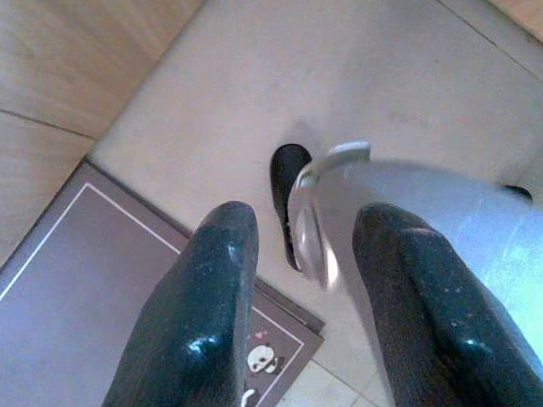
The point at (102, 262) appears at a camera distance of 605 mm.
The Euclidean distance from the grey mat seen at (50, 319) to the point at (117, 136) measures 295 mm.
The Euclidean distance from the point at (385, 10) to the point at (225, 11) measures 242 mm.
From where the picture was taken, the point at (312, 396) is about 655 mm away.
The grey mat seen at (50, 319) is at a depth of 611 mm.
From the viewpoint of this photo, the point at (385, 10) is 590 mm away.
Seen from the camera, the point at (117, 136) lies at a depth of 613 mm.
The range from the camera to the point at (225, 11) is 587 mm.
